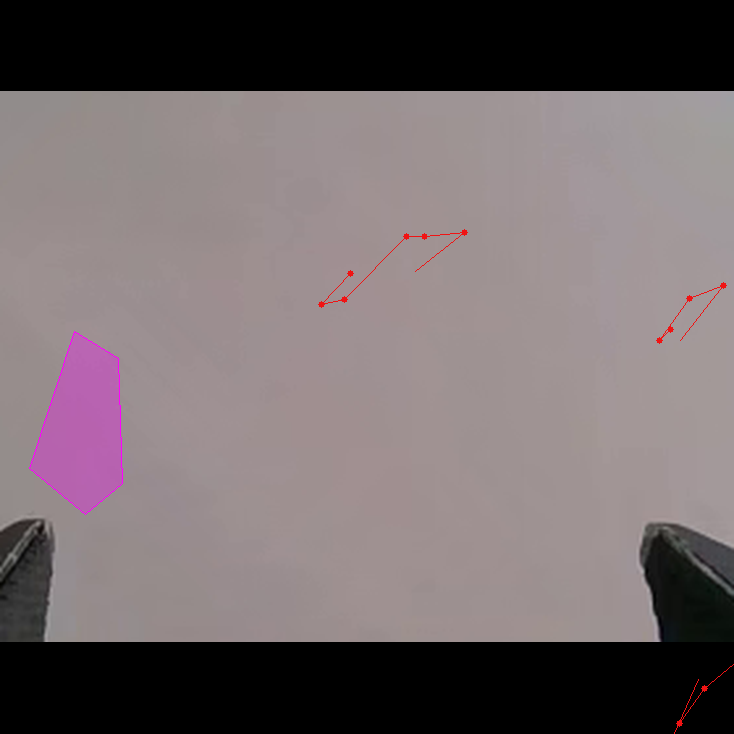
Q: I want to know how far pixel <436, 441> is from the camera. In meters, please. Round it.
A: 0.33 meters.
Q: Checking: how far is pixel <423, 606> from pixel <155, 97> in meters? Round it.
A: 0.20 meters.
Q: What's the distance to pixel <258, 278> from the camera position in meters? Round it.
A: 0.34 meters.
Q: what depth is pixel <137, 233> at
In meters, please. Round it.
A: 0.32 meters.
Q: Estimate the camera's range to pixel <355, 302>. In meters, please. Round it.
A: 0.35 meters.
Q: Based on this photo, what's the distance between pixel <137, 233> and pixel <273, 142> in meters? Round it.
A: 0.08 meters.
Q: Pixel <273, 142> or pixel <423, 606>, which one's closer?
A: Pixel <423, 606>.
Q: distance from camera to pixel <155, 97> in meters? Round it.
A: 0.37 meters.
